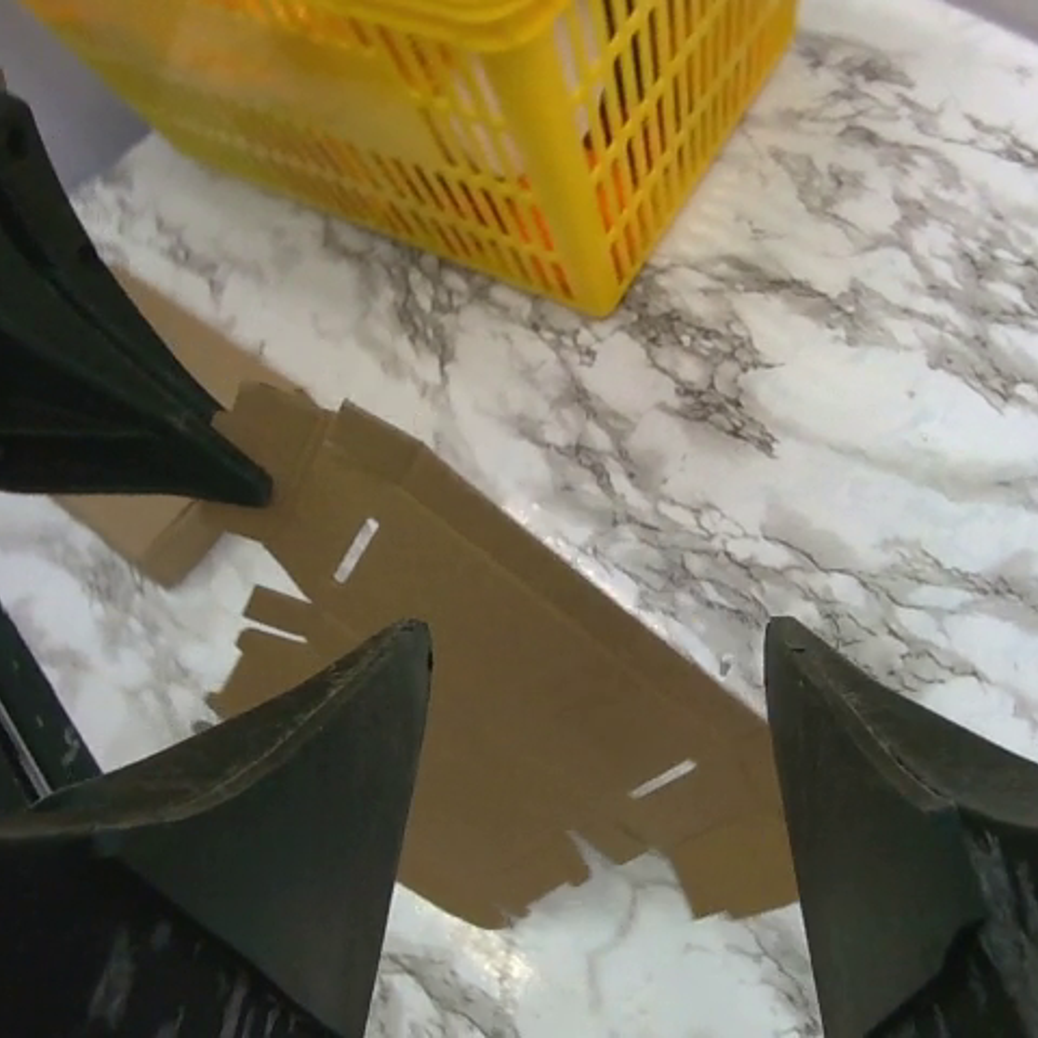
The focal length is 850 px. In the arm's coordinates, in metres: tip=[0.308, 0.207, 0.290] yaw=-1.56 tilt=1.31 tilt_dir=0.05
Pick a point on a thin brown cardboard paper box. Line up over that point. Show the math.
Thin brown cardboard paper box: at (563, 703)
Where the gripper would land: (673, 756)
Error right in the picture ≈ -0.033 m
Error up in the picture ≈ 0.016 m
Picture right, in the arm's axes = (cos(yaw), sin(yaw)) = (cos(-1.56), sin(-1.56)) = (0.011, -1.000)
Picture up, in the arm's axes = (-sin(yaw), cos(yaw)) = (1.000, 0.011)
Move = error right · picture right + error up · picture up = -0.033 · (0.011, -1.000) + 0.016 · (1.000, 0.011) = (0.016, 0.033) m
Goal = tip + move = (0.308, 0.207) + (0.016, 0.033) = (0.324, 0.240) m
Length of the move = √(0.016² + 0.033²) = 0.037 m
Already lined up (within 0.02 m)? 0.037 ≥ 0.02, so no
